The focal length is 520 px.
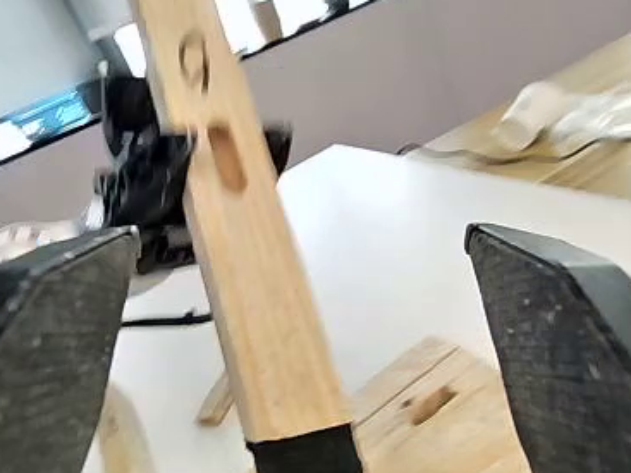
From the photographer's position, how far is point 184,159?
0.744ft

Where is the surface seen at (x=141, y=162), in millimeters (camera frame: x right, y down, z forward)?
(-82, -35, 242)

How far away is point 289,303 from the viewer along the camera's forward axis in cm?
20.6

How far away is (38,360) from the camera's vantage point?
0.068 metres

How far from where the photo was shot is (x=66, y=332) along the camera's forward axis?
0.243 ft

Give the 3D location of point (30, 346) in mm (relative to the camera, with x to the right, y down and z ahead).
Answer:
(-37, 14, 66)

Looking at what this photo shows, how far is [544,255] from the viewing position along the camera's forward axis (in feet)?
0.252

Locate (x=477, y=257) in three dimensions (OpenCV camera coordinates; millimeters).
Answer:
(30, 4, 99)

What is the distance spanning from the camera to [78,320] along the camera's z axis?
77 mm

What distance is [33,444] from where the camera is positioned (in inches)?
2.67

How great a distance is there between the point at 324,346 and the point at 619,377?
0.487 feet

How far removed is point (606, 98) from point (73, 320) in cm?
86.9

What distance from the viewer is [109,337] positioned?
0.088m

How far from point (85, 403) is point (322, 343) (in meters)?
0.130

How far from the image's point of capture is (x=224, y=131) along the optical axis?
0.782 ft

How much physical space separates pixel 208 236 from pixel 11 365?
0.487 ft

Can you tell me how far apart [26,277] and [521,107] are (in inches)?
31.57

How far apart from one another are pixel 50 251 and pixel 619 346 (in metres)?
0.077
